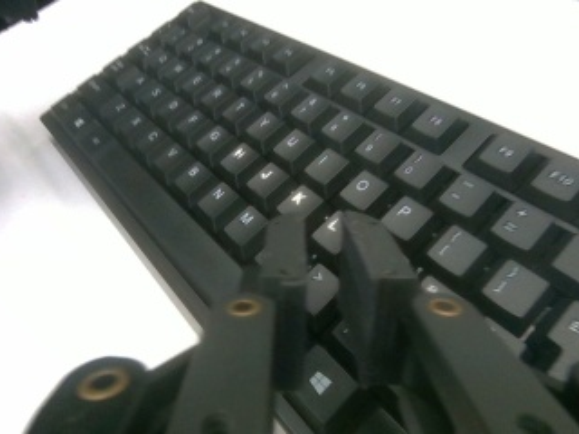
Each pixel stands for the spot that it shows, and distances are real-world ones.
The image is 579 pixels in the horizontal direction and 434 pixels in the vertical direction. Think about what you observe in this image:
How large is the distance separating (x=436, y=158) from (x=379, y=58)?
0.306 ft

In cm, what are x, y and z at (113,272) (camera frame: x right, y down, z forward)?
(-7.7, 2.4, 17.1)

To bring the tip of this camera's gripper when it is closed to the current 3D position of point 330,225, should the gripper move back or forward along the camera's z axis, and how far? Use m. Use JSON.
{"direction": "forward", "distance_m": 0.022}

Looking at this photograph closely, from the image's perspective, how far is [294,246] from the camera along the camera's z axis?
0.272ft

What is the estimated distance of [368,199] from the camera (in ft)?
0.448

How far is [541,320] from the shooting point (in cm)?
10.4

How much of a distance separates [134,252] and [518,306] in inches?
5.82

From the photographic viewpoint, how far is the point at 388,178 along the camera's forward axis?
14.3 cm

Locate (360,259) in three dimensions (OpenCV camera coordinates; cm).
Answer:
(1.4, 0.9, 7.9)

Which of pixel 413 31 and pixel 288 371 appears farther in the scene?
pixel 413 31

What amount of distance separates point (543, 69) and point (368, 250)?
159mm

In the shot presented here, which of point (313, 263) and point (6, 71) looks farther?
point (6, 71)

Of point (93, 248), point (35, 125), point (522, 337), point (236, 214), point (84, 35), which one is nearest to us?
point (522, 337)

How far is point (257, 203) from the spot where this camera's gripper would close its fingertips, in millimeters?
47

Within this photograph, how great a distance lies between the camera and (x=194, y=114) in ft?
0.609

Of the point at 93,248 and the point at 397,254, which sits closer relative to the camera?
the point at 397,254

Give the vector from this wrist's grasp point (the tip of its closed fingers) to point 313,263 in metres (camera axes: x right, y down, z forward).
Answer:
(0.000, 0.009, 0.020)

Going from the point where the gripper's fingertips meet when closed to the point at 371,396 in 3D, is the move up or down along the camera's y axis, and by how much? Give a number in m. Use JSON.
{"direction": "down", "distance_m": 0.041}

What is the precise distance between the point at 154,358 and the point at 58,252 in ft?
0.266

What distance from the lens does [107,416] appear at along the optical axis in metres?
0.049

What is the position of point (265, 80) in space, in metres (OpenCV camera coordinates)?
(-0.012, -0.065, 0.186)

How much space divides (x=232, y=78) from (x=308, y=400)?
0.151 metres

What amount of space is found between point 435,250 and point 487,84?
0.107 metres

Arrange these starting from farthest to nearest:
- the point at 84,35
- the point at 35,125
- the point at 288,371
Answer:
the point at 84,35, the point at 35,125, the point at 288,371

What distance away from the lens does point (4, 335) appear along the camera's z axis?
0.543ft

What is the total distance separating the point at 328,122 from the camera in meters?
0.161

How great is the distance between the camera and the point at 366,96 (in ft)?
0.535
